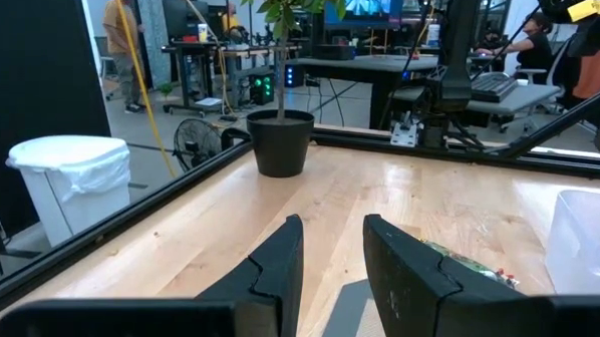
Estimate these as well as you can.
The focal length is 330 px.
**What depth would a depth sensor at the camera report for the point at x=413, y=285?**
The depth is 6.7 cm.

**i need the depth for the point at x=154, y=3**
Depth: 409.5 cm.

**How far apart, point to point, are the point at x=413, y=285 and the point at x=154, y=3?**
Best guess: 492.4 cm.

**how far is the point at x=462, y=87 from the point at x=121, y=237 in real life**
61.1 cm or so.

**Check whether the distance from the camera to the point at x=21, y=116 exceeds 300 cm. (yes/no)**
no

**How far does the point at x=121, y=237 lie from the point of view of this shot?**
It's roughly 39.0 cm from the lens.

